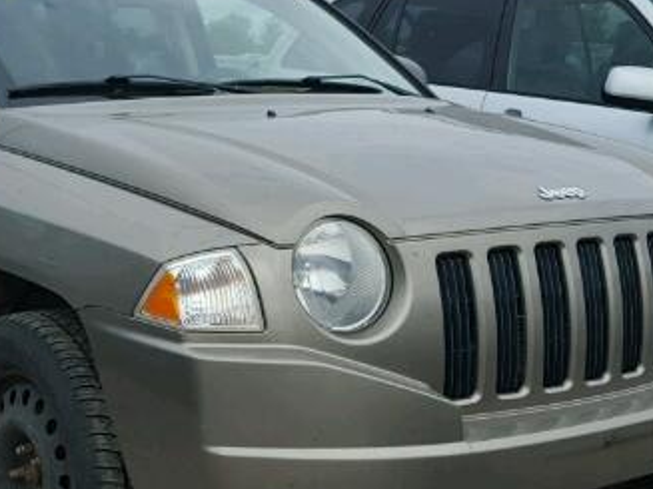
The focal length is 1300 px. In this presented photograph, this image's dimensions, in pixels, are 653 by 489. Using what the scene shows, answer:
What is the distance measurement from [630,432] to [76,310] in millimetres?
1206

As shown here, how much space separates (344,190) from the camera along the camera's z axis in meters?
2.76

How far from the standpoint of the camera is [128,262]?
8.65ft

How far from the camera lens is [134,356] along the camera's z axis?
2.60 m

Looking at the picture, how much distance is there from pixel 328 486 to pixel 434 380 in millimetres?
302

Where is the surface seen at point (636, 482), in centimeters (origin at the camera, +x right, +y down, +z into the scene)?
(71, 54, 305)

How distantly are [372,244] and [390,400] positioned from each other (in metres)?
0.32

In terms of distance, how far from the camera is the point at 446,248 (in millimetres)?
2680

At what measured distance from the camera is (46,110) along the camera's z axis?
3.26 metres

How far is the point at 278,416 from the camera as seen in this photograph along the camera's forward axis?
2.51 metres

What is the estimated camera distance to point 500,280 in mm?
2746

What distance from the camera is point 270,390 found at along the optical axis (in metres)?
2.50

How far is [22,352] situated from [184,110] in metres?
0.86

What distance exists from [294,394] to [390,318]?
0.25m

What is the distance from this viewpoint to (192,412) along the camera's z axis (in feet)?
8.25

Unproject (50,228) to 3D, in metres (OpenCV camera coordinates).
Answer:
(-0.61, -0.04, 2.84)

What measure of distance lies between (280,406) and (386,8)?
4597mm

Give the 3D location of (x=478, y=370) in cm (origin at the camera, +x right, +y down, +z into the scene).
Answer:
(31, 26, 268)

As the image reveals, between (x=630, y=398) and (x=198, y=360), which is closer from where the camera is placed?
(x=198, y=360)
